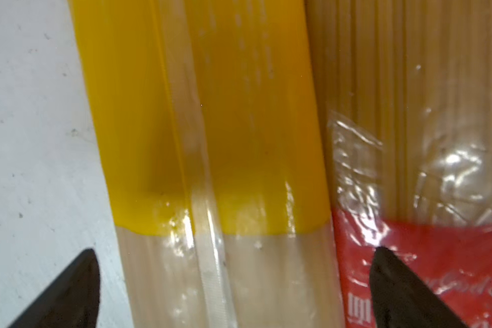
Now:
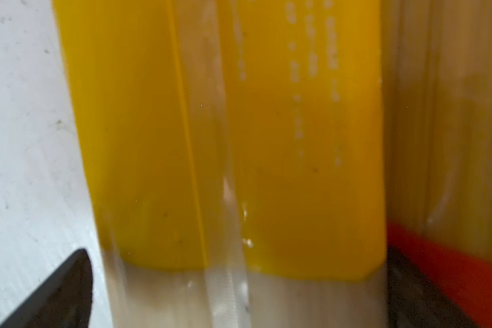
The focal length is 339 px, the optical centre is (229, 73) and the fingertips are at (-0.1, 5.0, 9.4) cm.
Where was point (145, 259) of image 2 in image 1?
[148, 228]
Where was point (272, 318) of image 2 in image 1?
[243, 269]
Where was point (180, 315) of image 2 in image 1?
[177, 272]
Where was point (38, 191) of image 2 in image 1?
[55, 188]
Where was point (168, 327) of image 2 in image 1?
[168, 282]
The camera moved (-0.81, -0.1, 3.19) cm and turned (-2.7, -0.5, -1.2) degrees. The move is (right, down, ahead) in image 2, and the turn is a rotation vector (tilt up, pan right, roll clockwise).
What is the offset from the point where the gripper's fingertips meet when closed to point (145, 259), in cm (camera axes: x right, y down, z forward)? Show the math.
Match in image 1: (148, 228)
Lens distortion: small
Corrected for the turn = (148, 228) rotated by (2.7, 0.5, 1.2) degrees = (150, 207)
Shift in y = 207 - 259 = -52 px
Pixels from centre = 207 - 73 = 134 px
Depth = (focal length * move down - pixels from centre * move ahead) / shift = (339 * (-0.1) - 134 * 3.19) / (-52) = (-33.9 - 427.46) / (-52) = -461.36 / (-52) = 8.9 cm
Right of the camera: about -2.2 cm
Down from the camera: about 4.6 cm
From the fingertips = (right, down, depth) - fingertips = (-2.2, 4.6, 8.9) - (-0.1, 5.0, 9.4) = (-2.1, -0.4, -0.5) cm
If I closed now, would that point be between the fingertips? maybe
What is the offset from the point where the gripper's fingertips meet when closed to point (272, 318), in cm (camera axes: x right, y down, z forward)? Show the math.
Match in image 1: (243, 269)
Lens distortion: small
Corrected for the turn = (243, 269) rotated by (2.7, 0.5, 1.2) degrees = (242, 249)
Shift in y = 249 - 318 = -69 px
Pixels from centre = 249 - 73 = 176 px
Depth = (focal length * move down - pixels from centre * move ahead) / shift = (339 * (-0.1) - 176 * 3.19) / (-69) = (-33.9 - 561.44) / (-69) = -595.34 / (-69) = 8.6 cm
Right of the camera: about 1.1 cm
Down from the camera: about 5.8 cm
From the fingertips = (right, down, depth) - fingertips = (1.1, 5.8, 8.6) - (-0.1, 5.0, 9.4) = (1.2, 0.8, -0.8) cm
If I closed now, would that point be between the fingertips? yes
